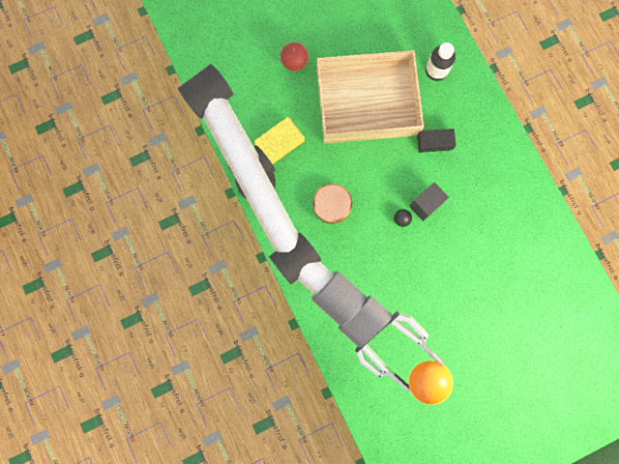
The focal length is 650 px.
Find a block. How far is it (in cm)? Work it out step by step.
Position in the image: (428, 201)
Edges: (415, 213), (441, 189)
Size in pixels = sqrt((441 - 415)^2 + (213 - 189)^2) = 35 px
Real size: about 7.7 cm
Depth = focal length * real size / size in pixels = 650 * 7.7 / 35 = 143.0 cm
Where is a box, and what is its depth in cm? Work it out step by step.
Position in the image: (436, 140)
Edges: (417, 141), (454, 139)
Size in pixels = sqrt((454 - 417)^2 + (141 - 139)^2) = 37 px
Real size: about 8.3 cm
Depth = focal length * real size / size in pixels = 650 * 8.3 / 37 = 145.8 cm
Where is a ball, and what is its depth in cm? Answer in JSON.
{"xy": [402, 217], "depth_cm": 139.9}
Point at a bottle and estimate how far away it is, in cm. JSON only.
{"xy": [440, 62], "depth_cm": 141.2}
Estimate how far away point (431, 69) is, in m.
1.45
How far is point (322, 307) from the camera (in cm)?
116.6
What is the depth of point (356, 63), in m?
1.48
